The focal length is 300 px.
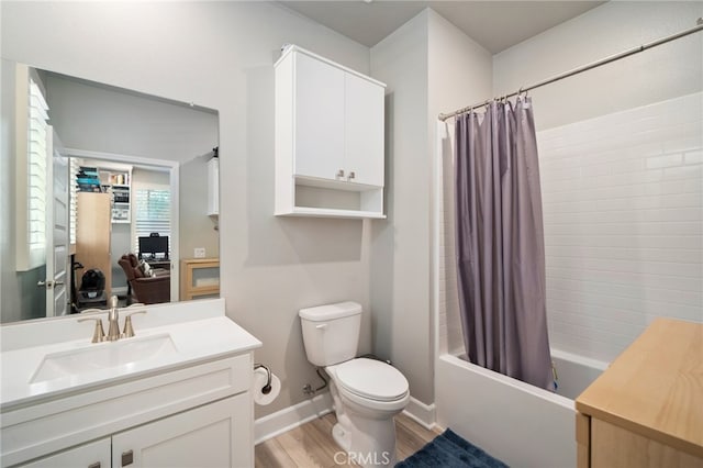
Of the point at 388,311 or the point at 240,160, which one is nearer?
the point at 240,160

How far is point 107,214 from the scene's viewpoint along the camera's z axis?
1.41m

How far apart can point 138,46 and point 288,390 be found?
2.01 meters

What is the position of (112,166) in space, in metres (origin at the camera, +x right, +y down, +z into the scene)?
(-1.10, -0.31, 1.40)

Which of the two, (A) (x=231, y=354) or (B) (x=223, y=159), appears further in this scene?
(B) (x=223, y=159)

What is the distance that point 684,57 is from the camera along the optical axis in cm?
164

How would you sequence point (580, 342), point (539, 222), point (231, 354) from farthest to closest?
point (580, 342) > point (539, 222) > point (231, 354)

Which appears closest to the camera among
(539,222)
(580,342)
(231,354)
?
(231,354)

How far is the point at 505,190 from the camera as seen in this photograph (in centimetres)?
166

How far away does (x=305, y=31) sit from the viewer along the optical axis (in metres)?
1.97

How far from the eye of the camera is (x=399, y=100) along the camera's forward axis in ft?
6.95

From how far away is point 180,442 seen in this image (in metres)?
1.09

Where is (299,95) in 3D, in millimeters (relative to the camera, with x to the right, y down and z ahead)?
(-290, -772, 1692)

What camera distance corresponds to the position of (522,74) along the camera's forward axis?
2.27 metres

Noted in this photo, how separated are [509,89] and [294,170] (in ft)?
6.01

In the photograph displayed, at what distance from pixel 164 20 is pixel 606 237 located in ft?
8.99

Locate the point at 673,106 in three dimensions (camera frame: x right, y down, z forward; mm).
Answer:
(1752, -695, 1654)

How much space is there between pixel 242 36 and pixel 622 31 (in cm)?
225

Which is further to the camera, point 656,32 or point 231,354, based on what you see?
point 656,32

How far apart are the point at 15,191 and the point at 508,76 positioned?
2968 millimetres

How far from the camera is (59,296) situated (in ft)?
4.25

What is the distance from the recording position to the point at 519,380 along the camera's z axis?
1.61 m

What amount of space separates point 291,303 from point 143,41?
1556 mm
